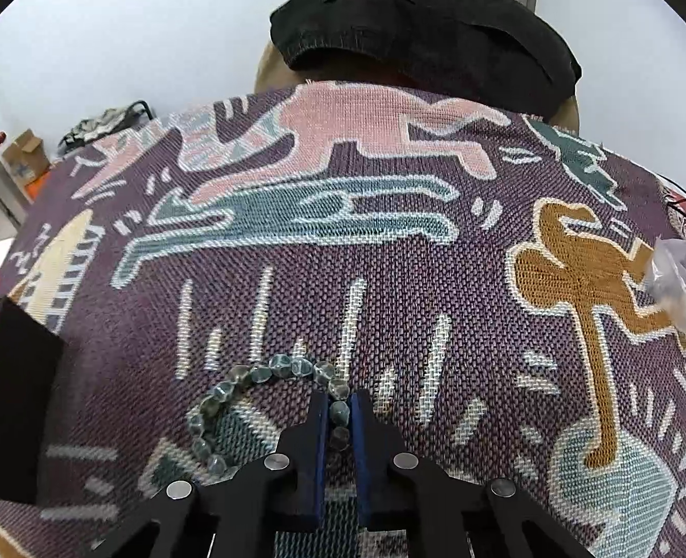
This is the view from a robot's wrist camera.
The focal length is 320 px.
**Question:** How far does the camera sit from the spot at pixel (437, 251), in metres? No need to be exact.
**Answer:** 0.17 metres

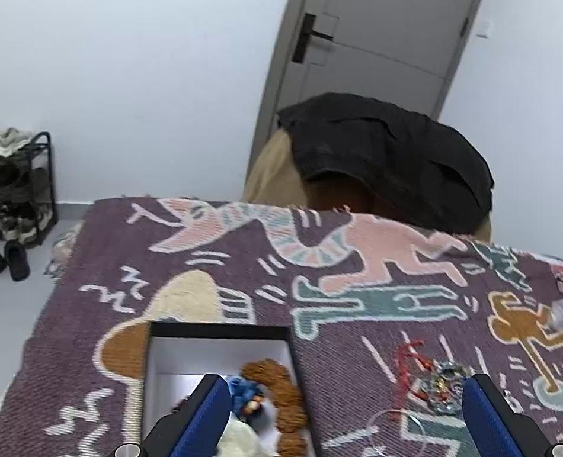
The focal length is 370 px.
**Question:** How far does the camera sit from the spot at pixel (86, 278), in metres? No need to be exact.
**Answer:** 0.34 metres

